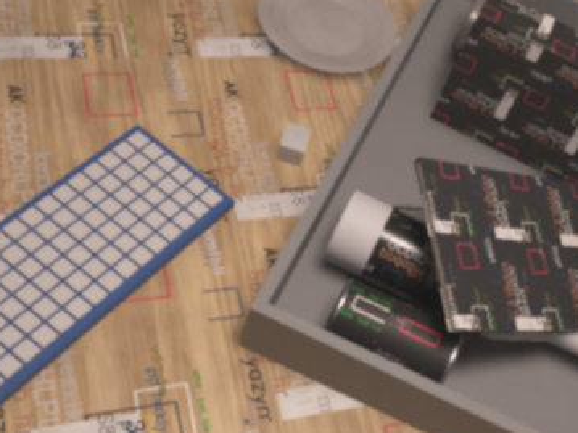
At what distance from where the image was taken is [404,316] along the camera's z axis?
2.697ft

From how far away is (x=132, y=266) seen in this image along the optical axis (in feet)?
2.834

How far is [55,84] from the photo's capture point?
0.986 m

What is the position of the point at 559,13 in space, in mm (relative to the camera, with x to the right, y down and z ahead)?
(343, -260, 1132)

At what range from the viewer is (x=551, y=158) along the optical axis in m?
1.012

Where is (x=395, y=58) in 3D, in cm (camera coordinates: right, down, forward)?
(11.6, -17.2, 99.4)

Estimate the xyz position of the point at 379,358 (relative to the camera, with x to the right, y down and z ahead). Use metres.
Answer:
(0.079, 0.124, 0.787)

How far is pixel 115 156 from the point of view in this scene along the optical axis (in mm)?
928

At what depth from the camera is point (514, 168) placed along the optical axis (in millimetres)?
1035

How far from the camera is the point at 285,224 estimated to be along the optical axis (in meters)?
0.939

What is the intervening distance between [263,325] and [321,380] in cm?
8.3

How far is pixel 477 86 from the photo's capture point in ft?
3.245

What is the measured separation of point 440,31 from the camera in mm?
1138
